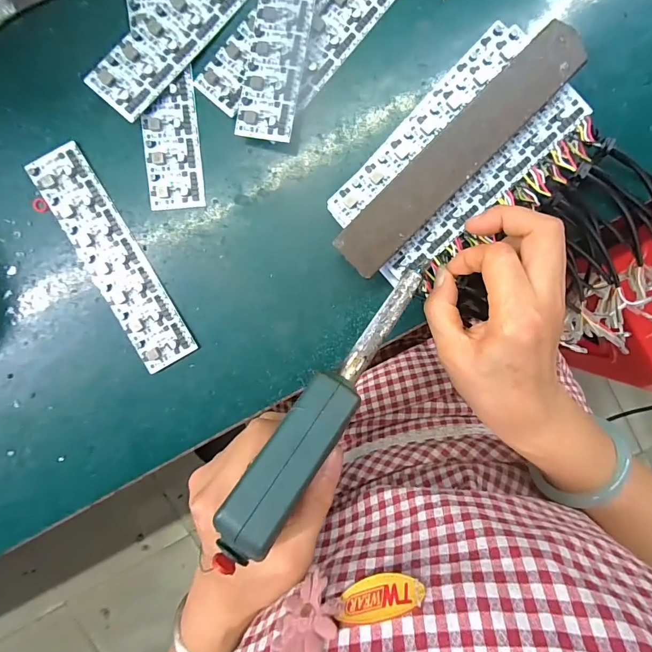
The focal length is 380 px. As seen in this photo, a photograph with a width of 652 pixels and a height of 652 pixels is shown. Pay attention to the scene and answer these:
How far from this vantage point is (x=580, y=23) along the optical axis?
0.230 m

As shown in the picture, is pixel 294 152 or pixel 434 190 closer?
pixel 434 190

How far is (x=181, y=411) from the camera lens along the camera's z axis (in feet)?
1.033

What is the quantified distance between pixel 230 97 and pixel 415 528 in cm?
30.5

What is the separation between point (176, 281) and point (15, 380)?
5.72 inches

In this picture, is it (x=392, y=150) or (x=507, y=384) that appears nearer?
(x=507, y=384)

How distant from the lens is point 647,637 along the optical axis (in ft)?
0.510

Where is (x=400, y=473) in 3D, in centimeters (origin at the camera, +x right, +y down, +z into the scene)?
(6.3, 11.7, 31.9)

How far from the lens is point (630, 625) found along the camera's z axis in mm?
159

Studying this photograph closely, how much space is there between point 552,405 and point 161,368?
0.275 m

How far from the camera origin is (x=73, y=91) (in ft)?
0.910

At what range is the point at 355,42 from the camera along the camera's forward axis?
25.5 centimetres

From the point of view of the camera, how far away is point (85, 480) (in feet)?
1.103

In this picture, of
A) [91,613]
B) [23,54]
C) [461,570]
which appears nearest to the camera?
[461,570]

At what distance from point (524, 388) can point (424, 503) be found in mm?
91

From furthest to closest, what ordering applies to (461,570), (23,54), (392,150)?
(23,54)
(392,150)
(461,570)

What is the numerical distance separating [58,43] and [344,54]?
20.1cm

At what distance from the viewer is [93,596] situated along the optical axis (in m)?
1.228

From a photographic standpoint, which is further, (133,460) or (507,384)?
(133,460)

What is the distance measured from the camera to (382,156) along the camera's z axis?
249mm

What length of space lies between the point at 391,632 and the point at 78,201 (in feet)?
1.077

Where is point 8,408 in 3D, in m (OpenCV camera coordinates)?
(-0.238, 0.059, 0.325)

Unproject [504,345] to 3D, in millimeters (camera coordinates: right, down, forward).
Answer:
(98, 10, 201)
